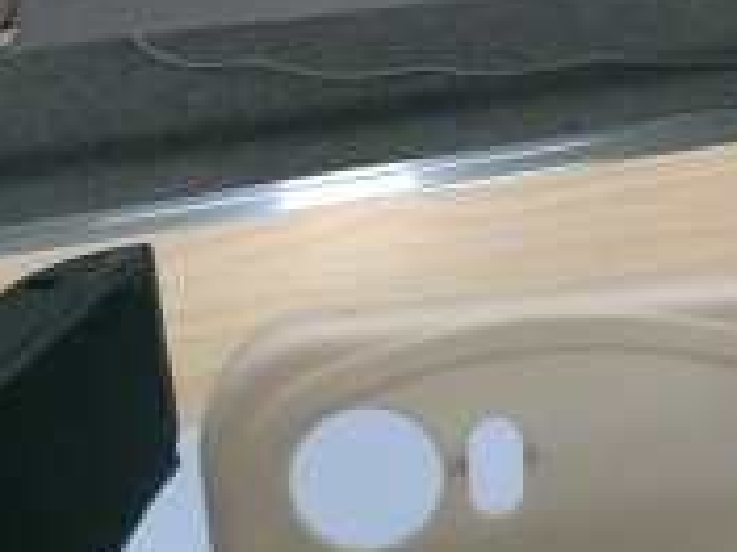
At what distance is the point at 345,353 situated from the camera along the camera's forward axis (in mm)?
113

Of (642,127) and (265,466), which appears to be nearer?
(265,466)

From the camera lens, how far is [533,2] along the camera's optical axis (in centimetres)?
149.5

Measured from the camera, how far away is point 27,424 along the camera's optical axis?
0.075m

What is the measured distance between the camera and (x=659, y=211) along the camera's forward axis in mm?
345

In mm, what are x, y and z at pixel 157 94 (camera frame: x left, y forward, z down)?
(308, 1421, -274)

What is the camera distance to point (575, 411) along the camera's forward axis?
0.113m

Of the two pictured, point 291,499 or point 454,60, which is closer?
point 291,499

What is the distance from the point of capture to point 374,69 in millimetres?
1419

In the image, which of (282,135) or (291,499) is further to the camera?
(282,135)

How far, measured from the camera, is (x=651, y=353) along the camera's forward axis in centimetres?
11.0

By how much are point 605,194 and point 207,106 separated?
1111mm

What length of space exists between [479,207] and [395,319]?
0.823ft

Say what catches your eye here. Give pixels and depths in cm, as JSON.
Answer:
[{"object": "cream phone case", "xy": [533, 524], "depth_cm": 11.7}]

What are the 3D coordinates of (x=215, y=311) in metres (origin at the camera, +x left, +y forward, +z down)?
(0.051, 0.333, 0.012)

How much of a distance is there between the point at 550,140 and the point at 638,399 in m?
1.220

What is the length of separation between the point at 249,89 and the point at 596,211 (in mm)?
1123

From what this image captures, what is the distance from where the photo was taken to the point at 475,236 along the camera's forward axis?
0.347 metres
